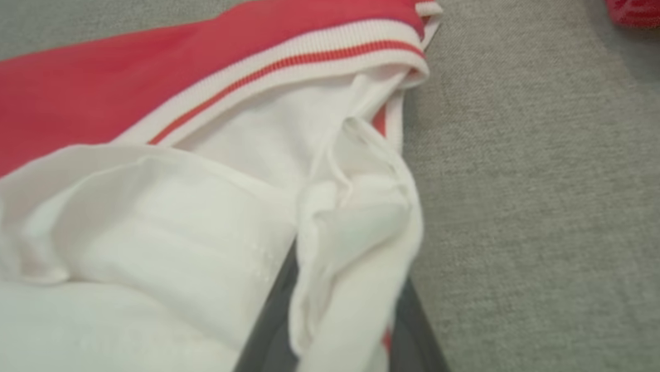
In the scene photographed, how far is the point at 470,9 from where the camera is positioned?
15.2 cm

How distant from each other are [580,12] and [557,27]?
12 mm

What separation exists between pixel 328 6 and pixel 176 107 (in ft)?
0.18

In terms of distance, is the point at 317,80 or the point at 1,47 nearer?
the point at 317,80

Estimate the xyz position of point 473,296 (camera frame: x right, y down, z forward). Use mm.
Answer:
(34, 26, 97)

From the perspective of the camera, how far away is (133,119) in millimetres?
130

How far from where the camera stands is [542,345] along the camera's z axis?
3.56 inches

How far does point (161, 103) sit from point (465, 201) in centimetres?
9.6

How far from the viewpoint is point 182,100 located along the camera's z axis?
12.4 cm

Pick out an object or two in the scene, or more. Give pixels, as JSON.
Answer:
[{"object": "white cloth", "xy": [178, 247]}]

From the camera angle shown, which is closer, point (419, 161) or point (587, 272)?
point (587, 272)

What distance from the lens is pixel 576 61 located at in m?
0.13

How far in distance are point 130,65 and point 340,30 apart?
0.08m

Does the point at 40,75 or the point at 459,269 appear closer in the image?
the point at 459,269

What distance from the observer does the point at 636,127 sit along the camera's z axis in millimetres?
115

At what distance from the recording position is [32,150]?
13.3 cm

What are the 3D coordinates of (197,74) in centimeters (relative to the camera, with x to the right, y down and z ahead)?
(-4.1, -3.5, 12.7)

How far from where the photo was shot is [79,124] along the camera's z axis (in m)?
0.14
